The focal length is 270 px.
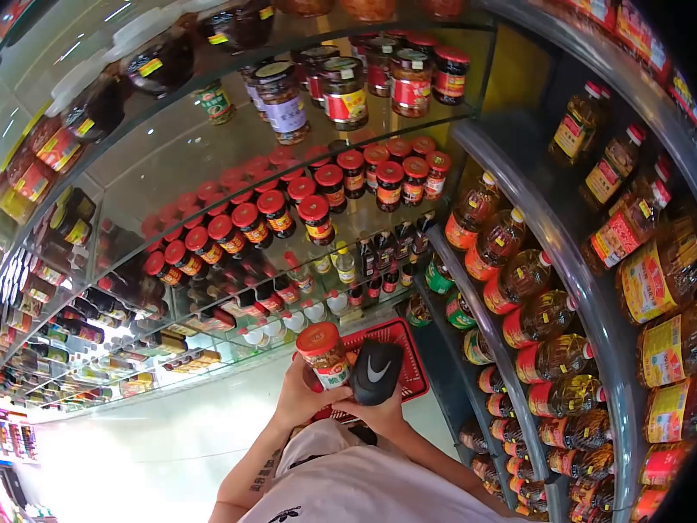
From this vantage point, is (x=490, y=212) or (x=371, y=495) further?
(x=490, y=212)

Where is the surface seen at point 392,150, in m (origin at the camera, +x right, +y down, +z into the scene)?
(0.117, -0.283, 0.635)

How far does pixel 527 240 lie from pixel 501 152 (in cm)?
22.8

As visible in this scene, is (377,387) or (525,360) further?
(525,360)

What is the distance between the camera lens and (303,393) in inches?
14.52

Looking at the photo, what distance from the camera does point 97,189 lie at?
0.436 m

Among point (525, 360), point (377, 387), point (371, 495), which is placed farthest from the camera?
point (525, 360)

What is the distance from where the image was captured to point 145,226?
1.984ft

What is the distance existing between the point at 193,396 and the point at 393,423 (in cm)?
184.4

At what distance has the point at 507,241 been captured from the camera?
52.4 cm

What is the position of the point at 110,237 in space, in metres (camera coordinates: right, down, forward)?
(-0.623, -0.073, 0.496)

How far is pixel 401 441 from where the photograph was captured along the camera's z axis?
370mm

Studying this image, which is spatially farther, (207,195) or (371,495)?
(207,195)

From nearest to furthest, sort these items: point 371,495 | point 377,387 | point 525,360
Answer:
point 371,495 < point 377,387 < point 525,360

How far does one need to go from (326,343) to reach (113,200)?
815 millimetres

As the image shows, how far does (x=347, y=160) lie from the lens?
0.633 meters

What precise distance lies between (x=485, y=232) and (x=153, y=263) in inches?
32.72

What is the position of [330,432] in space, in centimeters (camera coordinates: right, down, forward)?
(-3.3, 38.3, 51.2)

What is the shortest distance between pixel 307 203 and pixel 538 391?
0.760 m

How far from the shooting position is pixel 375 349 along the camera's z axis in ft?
1.266

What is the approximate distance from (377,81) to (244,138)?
1.492ft

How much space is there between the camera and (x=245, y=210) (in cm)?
58.2

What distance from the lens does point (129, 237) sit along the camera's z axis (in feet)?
1.824
